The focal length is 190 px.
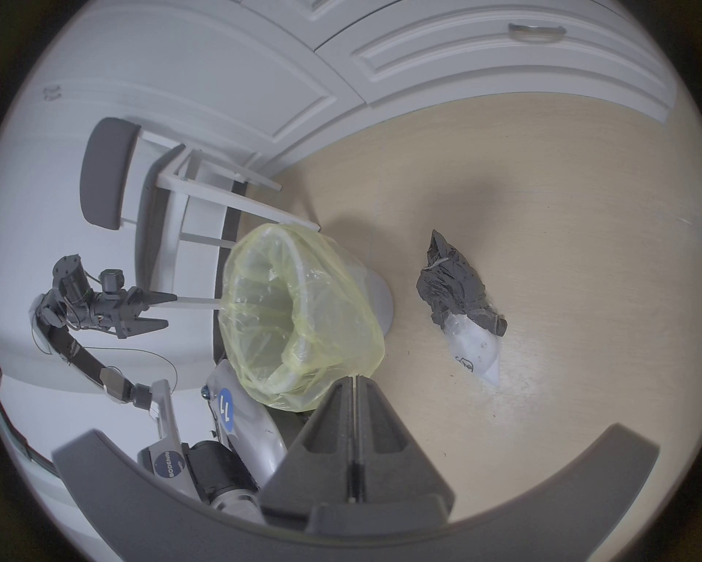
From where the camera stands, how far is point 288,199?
68.6cm

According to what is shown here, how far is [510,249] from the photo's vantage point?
249mm

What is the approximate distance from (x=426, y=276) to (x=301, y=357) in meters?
0.174

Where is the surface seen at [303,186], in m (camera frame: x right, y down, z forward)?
(-0.172, -0.341, 0.631)

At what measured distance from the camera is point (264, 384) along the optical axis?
21.8cm

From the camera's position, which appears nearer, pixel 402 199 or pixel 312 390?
pixel 312 390

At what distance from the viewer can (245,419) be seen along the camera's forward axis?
276mm

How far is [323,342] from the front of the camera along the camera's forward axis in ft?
0.585

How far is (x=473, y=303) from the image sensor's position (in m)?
0.218

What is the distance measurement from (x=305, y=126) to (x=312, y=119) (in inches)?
1.63

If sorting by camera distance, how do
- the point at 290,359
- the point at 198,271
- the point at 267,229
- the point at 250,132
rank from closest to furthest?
the point at 290,359 → the point at 267,229 → the point at 250,132 → the point at 198,271

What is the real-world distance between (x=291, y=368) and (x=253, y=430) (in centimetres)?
23.0

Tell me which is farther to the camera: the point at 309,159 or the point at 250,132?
the point at 309,159

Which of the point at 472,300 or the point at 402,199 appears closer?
the point at 472,300

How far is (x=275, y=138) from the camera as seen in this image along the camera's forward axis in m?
0.522

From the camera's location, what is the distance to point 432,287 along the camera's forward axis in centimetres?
22.9

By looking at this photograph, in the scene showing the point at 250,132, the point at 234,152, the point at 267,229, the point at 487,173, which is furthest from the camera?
the point at 234,152

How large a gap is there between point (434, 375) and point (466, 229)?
0.884 ft

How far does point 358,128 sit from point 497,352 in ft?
2.063

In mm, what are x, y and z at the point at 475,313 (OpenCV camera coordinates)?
(169, 43, 228)

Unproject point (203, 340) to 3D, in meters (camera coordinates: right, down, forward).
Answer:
(-0.897, 0.360, 0.937)

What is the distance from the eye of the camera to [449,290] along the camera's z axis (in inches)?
8.58

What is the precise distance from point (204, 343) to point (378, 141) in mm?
1327
